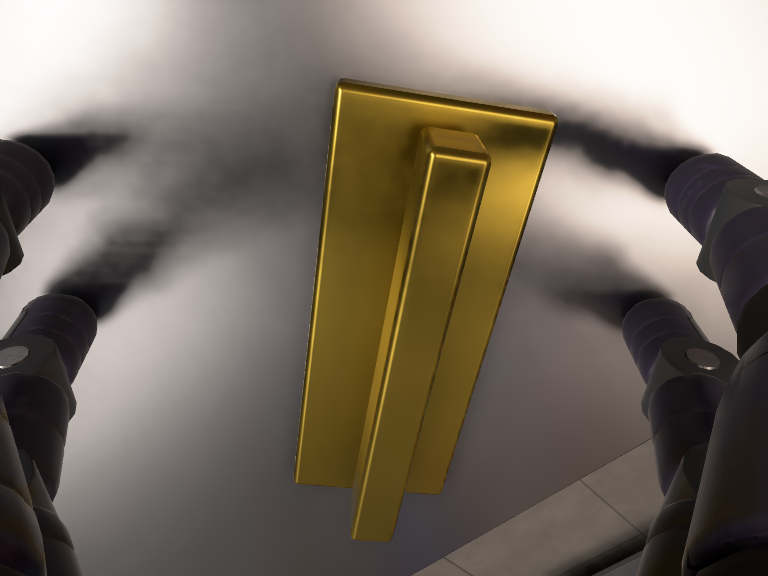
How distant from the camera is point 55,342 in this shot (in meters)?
0.141

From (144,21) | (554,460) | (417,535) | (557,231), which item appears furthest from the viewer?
(417,535)

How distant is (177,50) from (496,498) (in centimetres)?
18.9

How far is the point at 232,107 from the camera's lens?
136 mm

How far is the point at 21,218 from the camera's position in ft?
0.399

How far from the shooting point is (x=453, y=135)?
121mm

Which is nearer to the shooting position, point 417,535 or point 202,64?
point 202,64

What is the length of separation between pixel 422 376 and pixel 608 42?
0.306ft

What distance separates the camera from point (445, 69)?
0.438 feet

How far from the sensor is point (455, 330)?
16.4 centimetres

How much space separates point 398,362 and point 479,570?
166.6 centimetres

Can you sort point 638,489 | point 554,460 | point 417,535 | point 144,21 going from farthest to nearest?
point 638,489
point 417,535
point 554,460
point 144,21

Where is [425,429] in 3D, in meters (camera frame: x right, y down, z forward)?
(0.014, 0.048, 0.185)

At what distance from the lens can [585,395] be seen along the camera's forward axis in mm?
190

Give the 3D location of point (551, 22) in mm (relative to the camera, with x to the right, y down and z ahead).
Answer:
(39, -62, 129)

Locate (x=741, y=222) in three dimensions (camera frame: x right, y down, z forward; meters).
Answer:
(0.071, -0.013, 0.108)

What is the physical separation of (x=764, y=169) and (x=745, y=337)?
0.283ft

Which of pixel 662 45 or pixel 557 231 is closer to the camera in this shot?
pixel 662 45

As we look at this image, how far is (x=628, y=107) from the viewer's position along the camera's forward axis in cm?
14.0

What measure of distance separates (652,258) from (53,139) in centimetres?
16.7

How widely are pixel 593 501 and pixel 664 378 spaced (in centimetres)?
148.2

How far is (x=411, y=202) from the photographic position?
12.6 centimetres

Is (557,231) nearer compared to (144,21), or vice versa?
(144,21)
